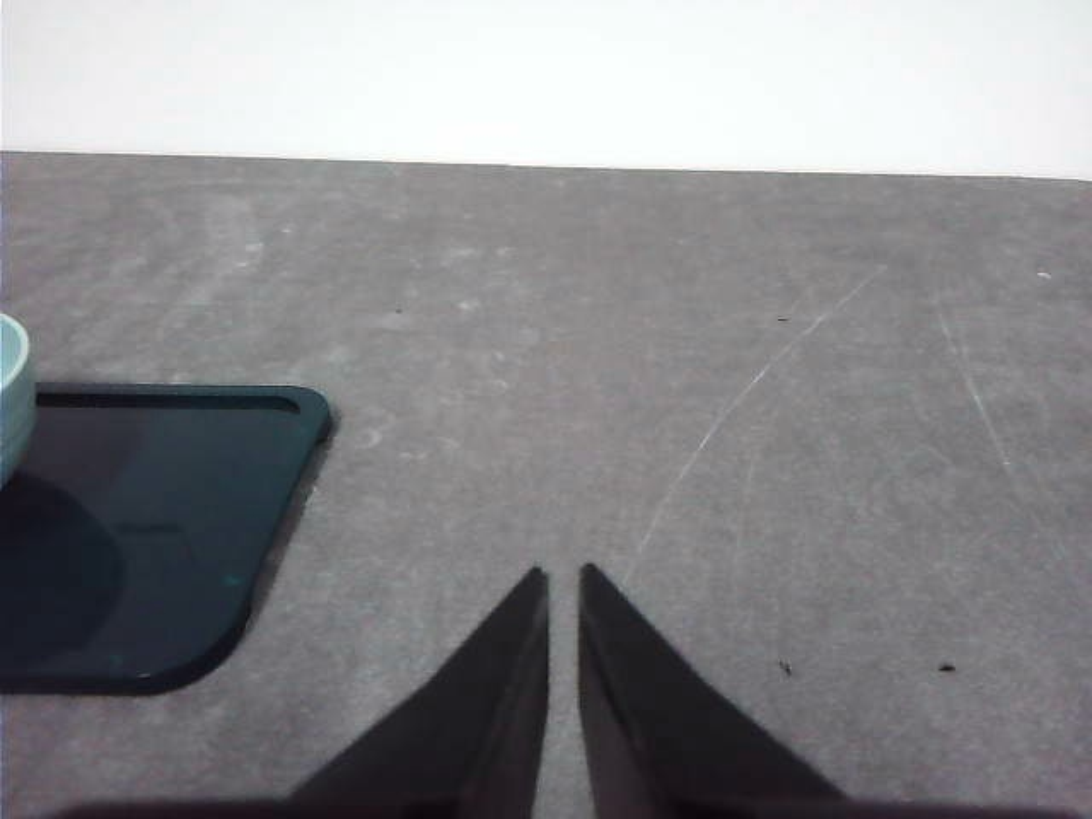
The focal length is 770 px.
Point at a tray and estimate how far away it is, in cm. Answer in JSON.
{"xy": [145, 502], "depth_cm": 30.2}
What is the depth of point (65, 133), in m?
0.68
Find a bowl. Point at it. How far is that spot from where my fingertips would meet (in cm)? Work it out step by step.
Where the fingertips would meet: at (565, 592), depth ≈ 12.3 cm
Bowl: at (17, 367), depth ≈ 27.2 cm
Ahead = object depth - fingertip depth = 27.2 - 12.3 = 14.9 cm
Right of the fingertips ≈ -19.2 cm
Down from the fingertips ≈ -4.4 cm
Total distance = √(ahead² + right² + down²) = √(14.9² + (-19.2)² + (-4.4)²) = 24.7 cm
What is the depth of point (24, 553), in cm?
27.8
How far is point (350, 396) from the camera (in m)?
0.38
